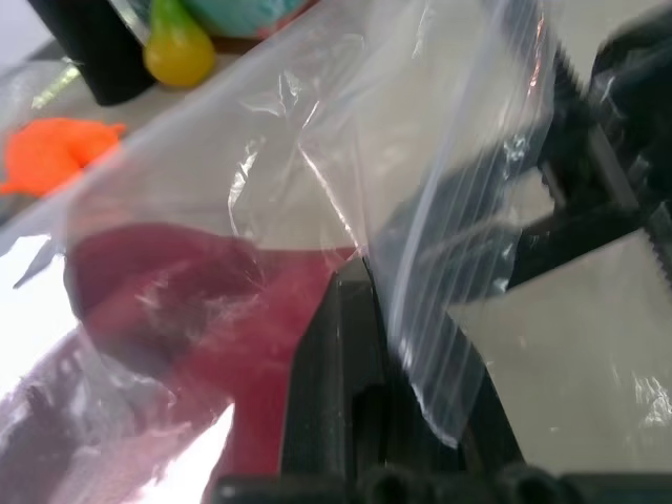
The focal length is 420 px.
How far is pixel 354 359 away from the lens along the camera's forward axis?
6.3cm

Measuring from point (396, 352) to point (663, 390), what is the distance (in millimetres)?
142

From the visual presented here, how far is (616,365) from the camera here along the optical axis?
156mm

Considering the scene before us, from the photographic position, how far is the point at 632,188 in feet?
0.29

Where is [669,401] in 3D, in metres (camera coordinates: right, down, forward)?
(0.120, 0.054, 0.148)

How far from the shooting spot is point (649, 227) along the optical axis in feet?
0.30

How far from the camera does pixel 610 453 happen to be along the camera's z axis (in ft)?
0.47

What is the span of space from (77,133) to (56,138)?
0.02 meters

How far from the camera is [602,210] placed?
0.09m

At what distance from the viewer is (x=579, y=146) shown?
0.10 m

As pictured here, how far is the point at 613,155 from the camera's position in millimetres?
91

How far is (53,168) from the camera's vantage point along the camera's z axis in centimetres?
35.2

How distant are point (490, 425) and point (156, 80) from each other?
37.0 centimetres

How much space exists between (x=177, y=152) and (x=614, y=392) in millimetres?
226

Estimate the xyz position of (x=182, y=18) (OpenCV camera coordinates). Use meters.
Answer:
(-0.114, -0.174, 0.302)

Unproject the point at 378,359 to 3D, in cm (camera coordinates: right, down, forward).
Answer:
(0.6, 1.6, 6.3)
